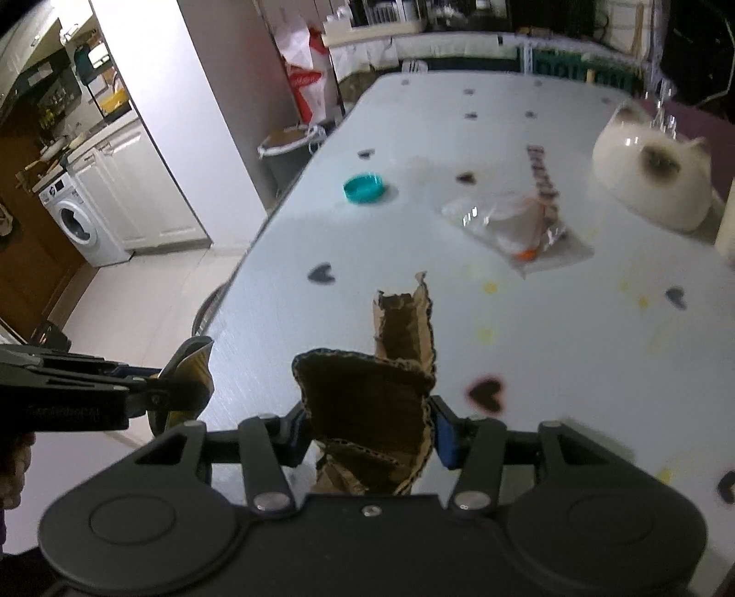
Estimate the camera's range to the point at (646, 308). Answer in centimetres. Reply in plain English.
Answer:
Its depth is about 24cm.
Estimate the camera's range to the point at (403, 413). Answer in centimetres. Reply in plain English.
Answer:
Its depth is about 12cm.
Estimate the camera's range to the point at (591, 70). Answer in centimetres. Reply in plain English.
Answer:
Its depth is about 60cm.
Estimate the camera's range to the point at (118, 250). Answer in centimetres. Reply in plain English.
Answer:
Its depth is about 178cm.
